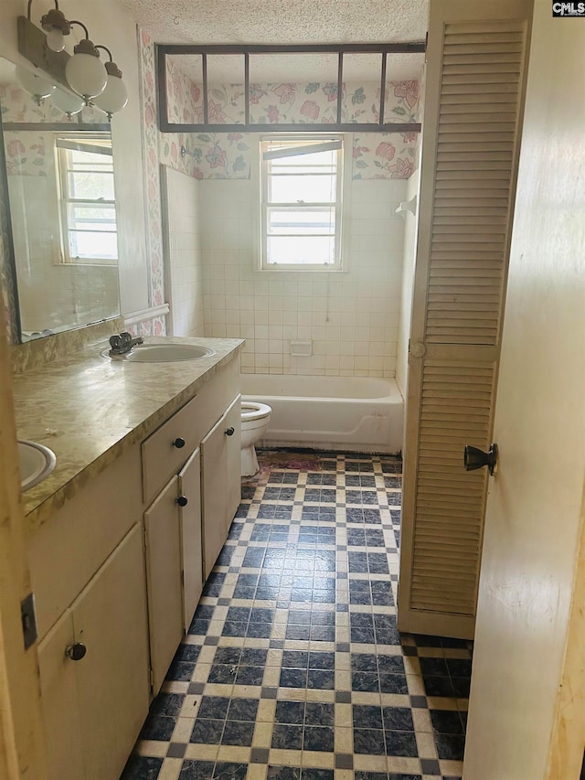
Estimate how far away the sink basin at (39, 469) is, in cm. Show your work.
Edges: (24, 440), (24, 491)
True size ≈ 10.5 cm
Size in the image = 491 - 440 = 51 px
Focal length ≈ 560 px
Depth = focal length × true size / size in the image = 560 × 10.5 / 51 = 115.3 cm
